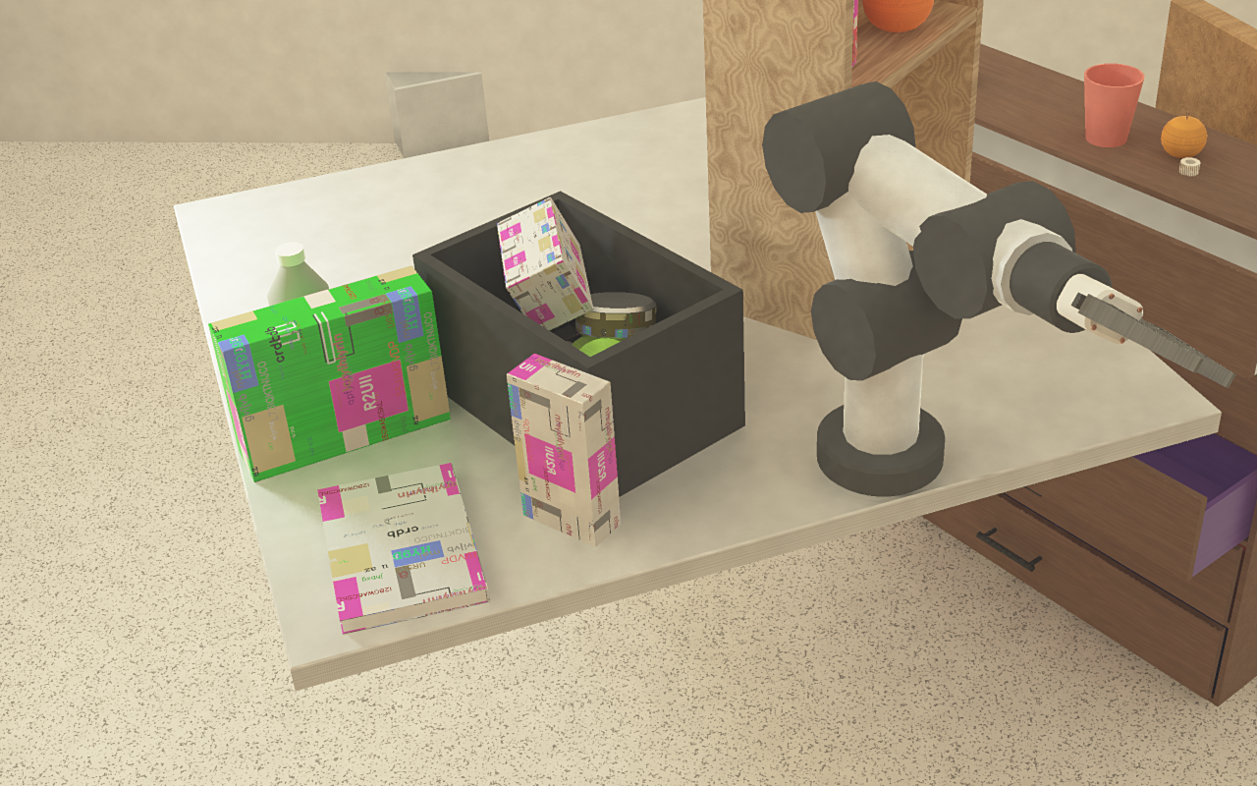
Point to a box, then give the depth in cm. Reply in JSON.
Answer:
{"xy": [565, 448], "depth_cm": 150.7}

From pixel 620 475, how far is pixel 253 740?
1.158 meters

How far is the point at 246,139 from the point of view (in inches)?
167.38

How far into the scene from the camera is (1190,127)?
86.08 inches

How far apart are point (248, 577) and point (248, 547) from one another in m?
0.082

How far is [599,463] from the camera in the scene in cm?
151.4

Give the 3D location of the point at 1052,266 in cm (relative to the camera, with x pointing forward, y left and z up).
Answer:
(134.3, -35.5, 10.6)

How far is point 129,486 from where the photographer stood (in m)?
3.051

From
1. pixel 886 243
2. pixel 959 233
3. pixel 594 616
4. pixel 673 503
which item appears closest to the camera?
pixel 959 233

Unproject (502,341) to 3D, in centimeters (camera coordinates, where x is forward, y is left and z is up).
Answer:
(162.3, 12.8, 5.2)

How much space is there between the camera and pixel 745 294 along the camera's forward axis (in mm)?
1863

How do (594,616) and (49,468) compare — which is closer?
(594,616)

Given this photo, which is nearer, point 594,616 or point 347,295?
point 347,295

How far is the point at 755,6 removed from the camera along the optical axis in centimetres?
165.1

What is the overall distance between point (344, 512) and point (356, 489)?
3.6 cm

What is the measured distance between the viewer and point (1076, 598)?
258.9 centimetres

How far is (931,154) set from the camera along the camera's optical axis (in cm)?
199.7

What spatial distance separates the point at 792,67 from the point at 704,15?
0.113 metres
